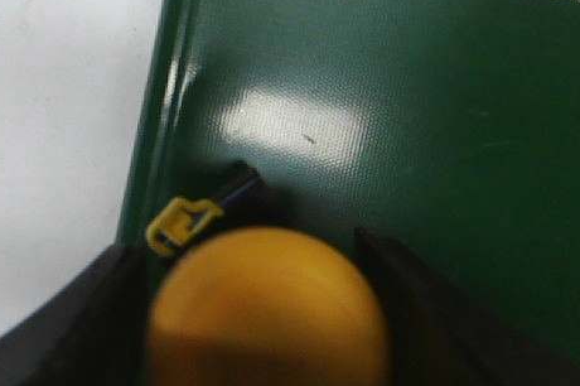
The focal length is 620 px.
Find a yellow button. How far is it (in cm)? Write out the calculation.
Pixel: (269, 341)
Edge pixels: (146, 344), (387, 350)
Size in the image = sqrt((387 - 146)^2 + (350 - 344)^2) = 241 px
Actual size ≈ 4.2 cm
Distance from the camera = focal length * actual size / size in the image = 620 * 4.2 / 241 = 10.8 cm
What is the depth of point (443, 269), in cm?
17.5
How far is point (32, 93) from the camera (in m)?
0.229
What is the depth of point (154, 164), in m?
0.167
